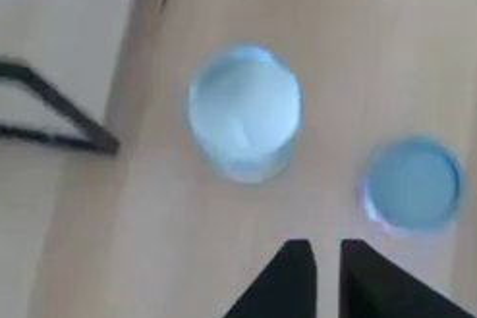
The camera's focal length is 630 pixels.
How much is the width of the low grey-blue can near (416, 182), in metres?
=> around 0.066 metres
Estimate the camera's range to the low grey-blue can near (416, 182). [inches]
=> around 16.6 inches
